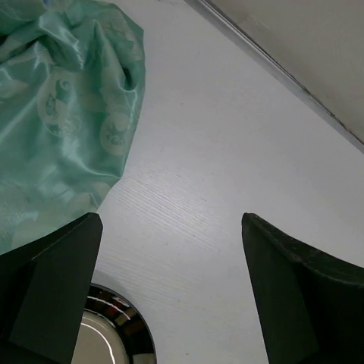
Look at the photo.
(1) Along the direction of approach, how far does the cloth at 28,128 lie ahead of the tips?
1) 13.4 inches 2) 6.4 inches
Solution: 2
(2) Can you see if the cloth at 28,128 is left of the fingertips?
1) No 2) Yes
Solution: 2
